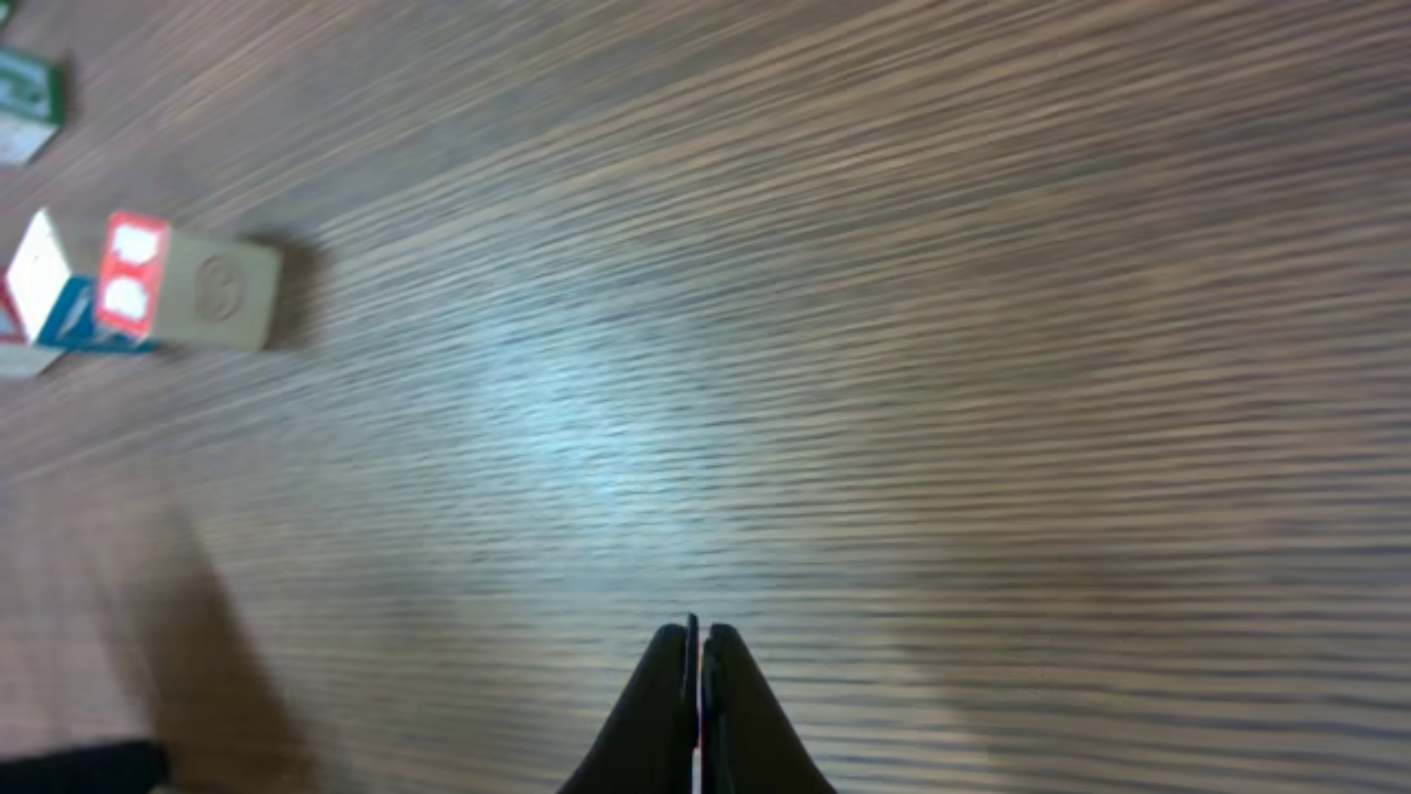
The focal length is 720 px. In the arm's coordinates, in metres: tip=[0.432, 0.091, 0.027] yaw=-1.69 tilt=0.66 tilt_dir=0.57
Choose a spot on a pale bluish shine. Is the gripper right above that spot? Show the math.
Pale bluish shine: at (572, 420)
Spot straight below the gripper: (792, 601)
Error right in the picture ≈ -0.050 m
Error up in the picture ≈ 0.033 m
Picture right, in the arm's axes = (cos(yaw), sin(yaw)) = (cos(-1.69), sin(-1.69)) = (-0.119, -0.993)
Picture up, in the arm's axes = (-sin(yaw), cos(yaw)) = (0.993, -0.119)
Move = error right × picture right + error up × picture up = -0.050 × (-0.119, -0.993) + 0.033 × (0.993, -0.119) = (0.039, 0.046) m
Goal = tip + move = (0.432, 0.091) + (0.039, 0.046) = (0.471, 0.137) m
Distance to move = √(0.039² + 0.046²) = 0.060 m
Lined up (within 0.02 m)? 0.060 ≥ 0.02, so no
